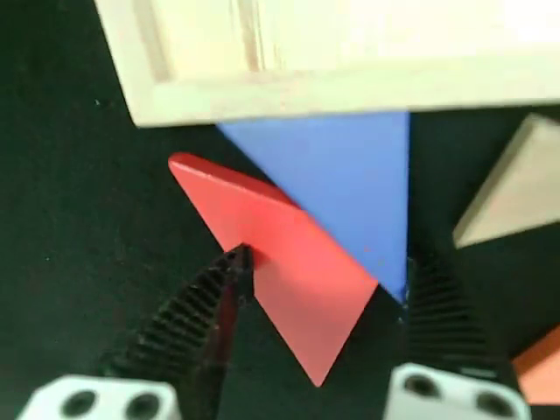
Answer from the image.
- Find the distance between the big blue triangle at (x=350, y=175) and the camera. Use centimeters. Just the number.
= 10.4
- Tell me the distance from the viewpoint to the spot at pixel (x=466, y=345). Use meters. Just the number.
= 0.086
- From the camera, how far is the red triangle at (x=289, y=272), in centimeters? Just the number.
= 12.4
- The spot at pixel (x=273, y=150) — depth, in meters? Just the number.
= 0.107
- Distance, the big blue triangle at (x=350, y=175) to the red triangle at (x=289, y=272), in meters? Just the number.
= 0.039
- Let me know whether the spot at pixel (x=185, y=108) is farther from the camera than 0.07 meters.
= yep
